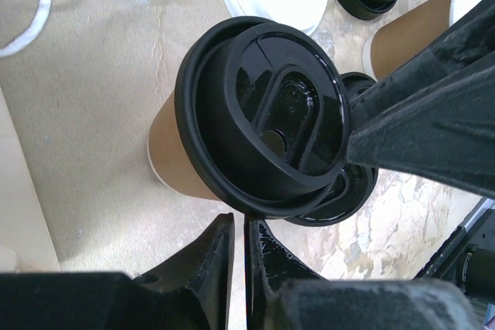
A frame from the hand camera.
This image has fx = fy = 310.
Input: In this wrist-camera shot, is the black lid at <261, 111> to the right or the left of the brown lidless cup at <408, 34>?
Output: Left.
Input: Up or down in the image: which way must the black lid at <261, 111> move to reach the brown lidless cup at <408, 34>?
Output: Up.
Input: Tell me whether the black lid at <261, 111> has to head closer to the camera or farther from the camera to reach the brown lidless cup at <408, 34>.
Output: Farther.
